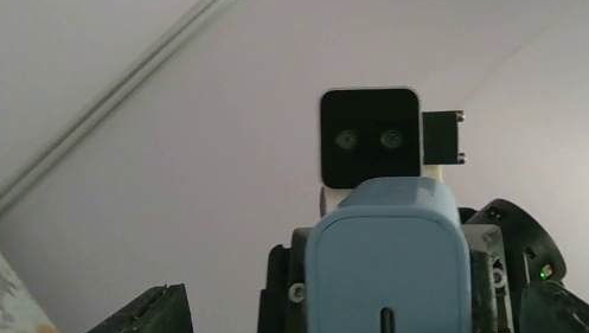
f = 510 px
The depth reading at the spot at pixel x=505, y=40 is 78.8cm.
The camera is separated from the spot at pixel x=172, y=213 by 83.0cm.
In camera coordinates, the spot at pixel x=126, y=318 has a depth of 8.1cm.
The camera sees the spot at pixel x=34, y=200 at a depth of 87.6cm.
